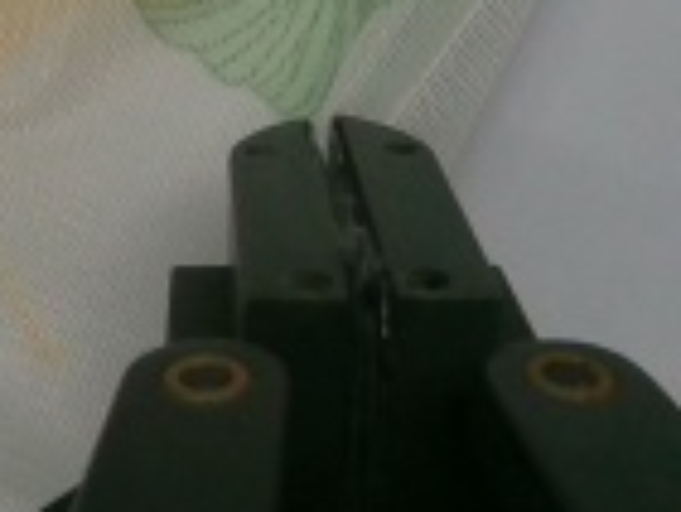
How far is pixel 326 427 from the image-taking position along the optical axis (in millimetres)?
81

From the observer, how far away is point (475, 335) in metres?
0.079

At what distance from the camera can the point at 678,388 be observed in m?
0.143

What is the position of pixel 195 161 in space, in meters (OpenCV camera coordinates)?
(-0.020, -0.013, 0.138)

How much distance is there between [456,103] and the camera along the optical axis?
141 mm

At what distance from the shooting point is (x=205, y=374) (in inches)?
2.91

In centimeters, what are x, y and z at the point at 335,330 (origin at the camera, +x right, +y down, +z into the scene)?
(-0.1, 0.5, 8.0)

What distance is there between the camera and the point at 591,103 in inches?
5.92

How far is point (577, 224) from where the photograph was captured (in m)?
0.146

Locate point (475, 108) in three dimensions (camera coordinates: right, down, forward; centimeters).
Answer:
(1.8, -2.0, 14.2)

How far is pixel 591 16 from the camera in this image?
6.07 inches

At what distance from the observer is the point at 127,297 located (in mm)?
127
